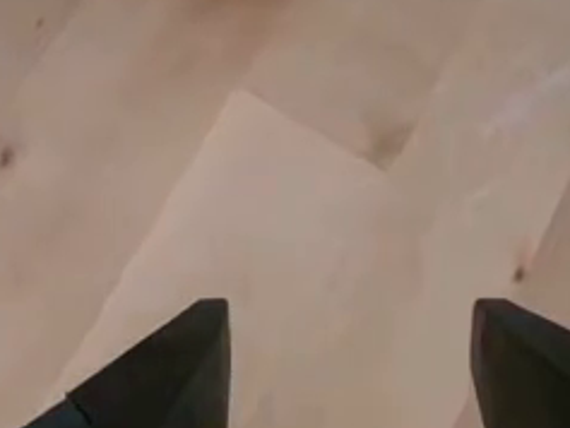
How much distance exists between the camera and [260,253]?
0.201m

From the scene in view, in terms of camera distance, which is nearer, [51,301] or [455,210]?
[51,301]

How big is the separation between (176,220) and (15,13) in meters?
0.068

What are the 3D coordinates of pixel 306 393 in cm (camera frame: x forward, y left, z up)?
(19.7, -0.5, -4.5)

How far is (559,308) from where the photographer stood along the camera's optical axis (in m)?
0.213

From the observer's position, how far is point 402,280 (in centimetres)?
20.7

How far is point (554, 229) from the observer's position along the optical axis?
217mm

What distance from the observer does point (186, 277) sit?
0.197m

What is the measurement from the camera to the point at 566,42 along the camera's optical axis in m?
0.229

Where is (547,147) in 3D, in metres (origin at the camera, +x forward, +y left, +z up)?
(0.222, -0.074, 0.019)

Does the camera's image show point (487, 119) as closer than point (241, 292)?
No

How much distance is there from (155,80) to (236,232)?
0.045 metres

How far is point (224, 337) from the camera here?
0.095 m

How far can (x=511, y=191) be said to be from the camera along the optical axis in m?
0.217

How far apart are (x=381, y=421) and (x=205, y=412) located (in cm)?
12.2

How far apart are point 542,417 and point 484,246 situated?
13.0 centimetres

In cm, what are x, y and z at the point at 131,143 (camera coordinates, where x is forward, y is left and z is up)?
(20.0, 4.0, 1.8)

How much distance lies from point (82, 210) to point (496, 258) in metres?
0.110

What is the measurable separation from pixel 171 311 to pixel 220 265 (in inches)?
0.66

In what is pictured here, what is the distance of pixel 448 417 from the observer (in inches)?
7.97
